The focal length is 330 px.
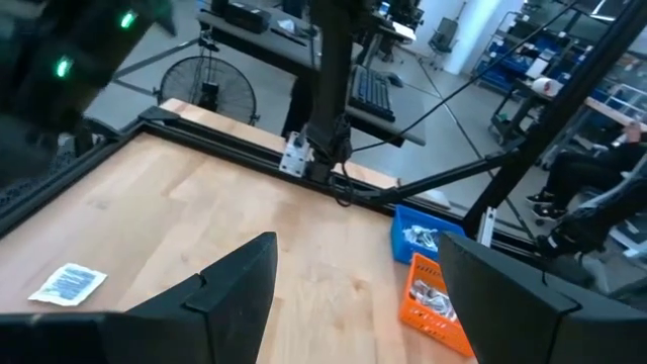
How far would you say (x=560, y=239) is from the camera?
0.754 m

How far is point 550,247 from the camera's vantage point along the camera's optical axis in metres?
0.773

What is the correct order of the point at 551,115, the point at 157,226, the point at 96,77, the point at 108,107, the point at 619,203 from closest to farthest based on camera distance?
1. the point at 96,77
2. the point at 157,226
3. the point at 551,115
4. the point at 619,203
5. the point at 108,107

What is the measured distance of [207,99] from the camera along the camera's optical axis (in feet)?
6.196

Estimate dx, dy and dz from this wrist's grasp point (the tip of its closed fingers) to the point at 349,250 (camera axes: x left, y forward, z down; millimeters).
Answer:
(-31, 477, 97)

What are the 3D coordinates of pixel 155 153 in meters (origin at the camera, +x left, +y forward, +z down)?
(0.319, 0.608, -0.060)

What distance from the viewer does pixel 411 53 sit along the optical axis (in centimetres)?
535.1

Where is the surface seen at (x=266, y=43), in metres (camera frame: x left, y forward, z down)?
(0.178, 0.974, -0.421)

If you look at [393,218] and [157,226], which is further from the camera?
[393,218]

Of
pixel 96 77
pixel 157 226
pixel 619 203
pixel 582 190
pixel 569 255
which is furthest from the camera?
pixel 582 190

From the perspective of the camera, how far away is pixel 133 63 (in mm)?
2781

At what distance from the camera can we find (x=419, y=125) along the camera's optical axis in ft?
3.470

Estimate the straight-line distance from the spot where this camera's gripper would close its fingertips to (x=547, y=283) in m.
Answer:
0.055

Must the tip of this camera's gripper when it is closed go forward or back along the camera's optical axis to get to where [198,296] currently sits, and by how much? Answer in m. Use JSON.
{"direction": "back", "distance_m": 0.045}

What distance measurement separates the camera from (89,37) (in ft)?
0.778

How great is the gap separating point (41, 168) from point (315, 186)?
1.655ft

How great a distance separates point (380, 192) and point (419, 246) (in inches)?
6.58

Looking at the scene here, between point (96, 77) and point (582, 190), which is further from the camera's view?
point (582, 190)

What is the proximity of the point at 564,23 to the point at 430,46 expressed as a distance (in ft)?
5.890

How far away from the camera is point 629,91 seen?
343.3 centimetres

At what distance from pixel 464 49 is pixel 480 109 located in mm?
1019

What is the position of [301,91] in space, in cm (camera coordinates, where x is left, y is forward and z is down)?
(7.5, 101.5, -29.0)

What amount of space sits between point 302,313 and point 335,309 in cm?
5.1

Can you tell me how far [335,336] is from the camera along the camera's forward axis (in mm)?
441

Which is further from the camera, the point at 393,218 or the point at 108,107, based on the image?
the point at 108,107

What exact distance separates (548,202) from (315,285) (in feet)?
10.815

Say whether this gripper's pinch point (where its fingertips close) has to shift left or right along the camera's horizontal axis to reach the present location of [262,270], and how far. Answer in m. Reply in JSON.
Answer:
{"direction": "left", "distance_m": 0.027}
